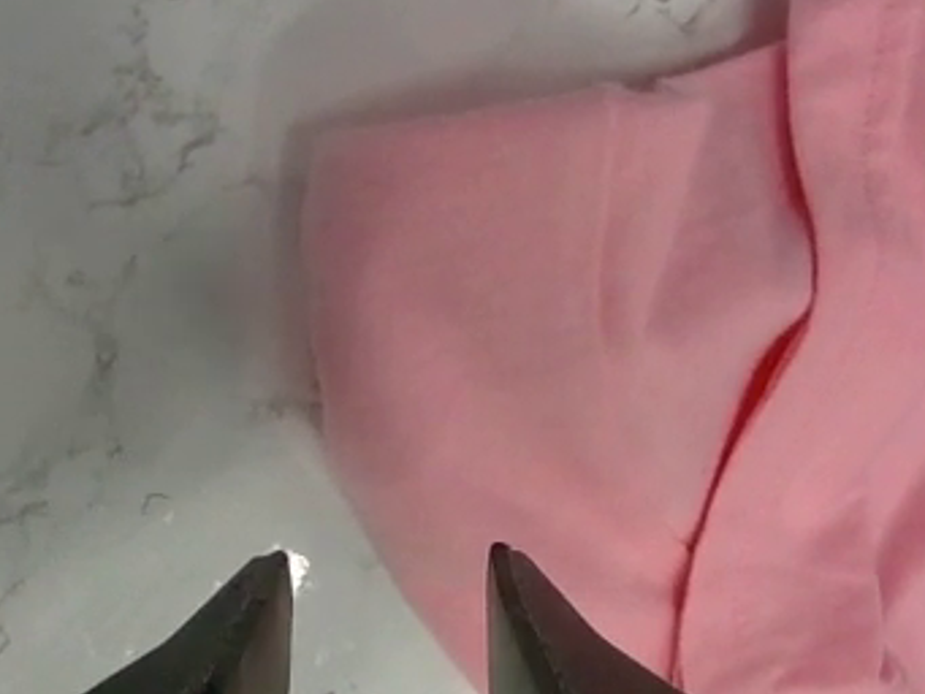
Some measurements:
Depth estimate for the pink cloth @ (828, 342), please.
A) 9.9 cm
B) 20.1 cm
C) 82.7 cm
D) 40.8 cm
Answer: B
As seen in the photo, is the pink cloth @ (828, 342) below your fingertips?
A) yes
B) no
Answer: B
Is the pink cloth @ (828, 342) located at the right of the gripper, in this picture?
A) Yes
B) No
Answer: A
